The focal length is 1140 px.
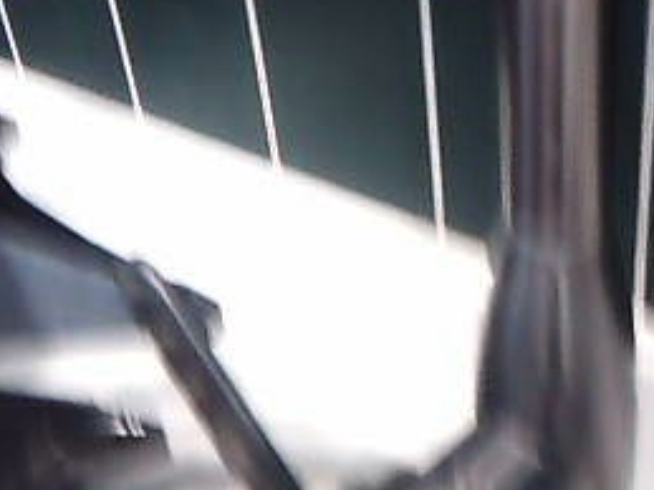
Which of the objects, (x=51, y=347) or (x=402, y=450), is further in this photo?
(x=402, y=450)

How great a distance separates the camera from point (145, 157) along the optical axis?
0.49m

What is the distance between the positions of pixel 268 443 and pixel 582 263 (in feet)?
0.26

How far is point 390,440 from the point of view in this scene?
0.40 m

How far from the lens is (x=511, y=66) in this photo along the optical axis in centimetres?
22.9

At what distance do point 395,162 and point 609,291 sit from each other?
0.502ft

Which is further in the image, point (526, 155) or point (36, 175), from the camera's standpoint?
point (36, 175)

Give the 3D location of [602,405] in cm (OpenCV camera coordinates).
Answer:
(6.6, 3.8, 26.9)

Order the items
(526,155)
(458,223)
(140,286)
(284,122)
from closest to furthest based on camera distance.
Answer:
(526,155)
(140,286)
(458,223)
(284,122)

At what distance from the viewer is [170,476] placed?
15.89 inches

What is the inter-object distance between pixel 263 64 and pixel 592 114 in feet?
0.68

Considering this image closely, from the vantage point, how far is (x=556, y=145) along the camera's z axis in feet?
0.76

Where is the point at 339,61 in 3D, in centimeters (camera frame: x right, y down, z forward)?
(0.4, -6.2, 39.1)

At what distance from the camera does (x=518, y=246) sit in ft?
0.82

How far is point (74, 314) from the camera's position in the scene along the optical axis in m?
0.28

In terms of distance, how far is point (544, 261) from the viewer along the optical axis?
25.0cm

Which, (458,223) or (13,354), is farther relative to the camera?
(458,223)

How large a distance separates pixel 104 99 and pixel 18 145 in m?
0.06

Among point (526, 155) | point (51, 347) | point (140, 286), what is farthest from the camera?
point (51, 347)

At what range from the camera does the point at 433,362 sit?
41.7 centimetres

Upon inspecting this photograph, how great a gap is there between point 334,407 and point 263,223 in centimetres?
7.7

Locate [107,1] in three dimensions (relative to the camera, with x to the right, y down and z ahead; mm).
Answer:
(-85, -96, 463)

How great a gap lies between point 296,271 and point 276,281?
1.5 cm
